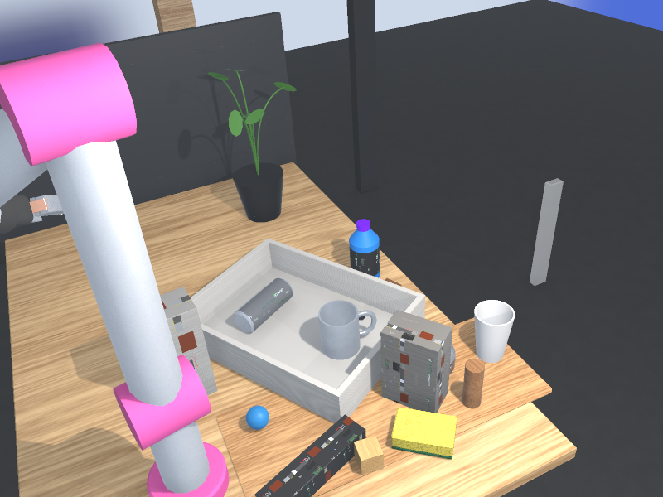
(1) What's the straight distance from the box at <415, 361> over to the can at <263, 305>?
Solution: 14.7 inches
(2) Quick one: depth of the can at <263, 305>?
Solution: 48.3 inches
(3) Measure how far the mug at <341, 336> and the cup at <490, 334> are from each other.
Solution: 10.5 inches
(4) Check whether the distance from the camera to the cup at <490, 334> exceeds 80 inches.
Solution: no
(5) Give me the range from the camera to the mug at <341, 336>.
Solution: 44.1 inches
